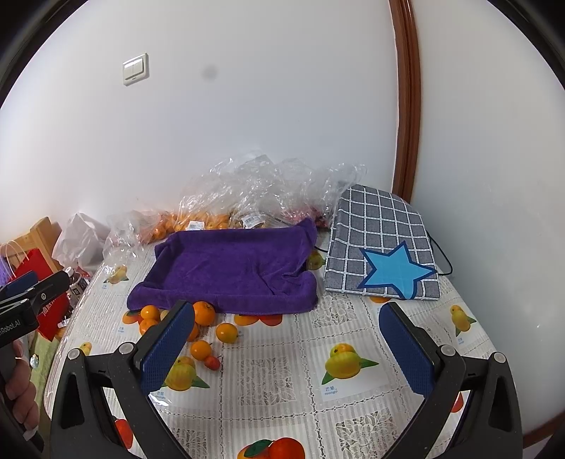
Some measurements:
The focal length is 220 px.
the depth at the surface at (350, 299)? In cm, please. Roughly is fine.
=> 37 centimetres
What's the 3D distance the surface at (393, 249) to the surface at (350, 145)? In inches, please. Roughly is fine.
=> 14 inches
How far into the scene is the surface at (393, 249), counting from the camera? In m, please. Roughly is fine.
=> 0.43 metres
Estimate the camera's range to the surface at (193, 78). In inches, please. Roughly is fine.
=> 17 inches
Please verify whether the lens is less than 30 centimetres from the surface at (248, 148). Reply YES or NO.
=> NO
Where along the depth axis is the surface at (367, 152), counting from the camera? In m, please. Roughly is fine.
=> 0.61 metres
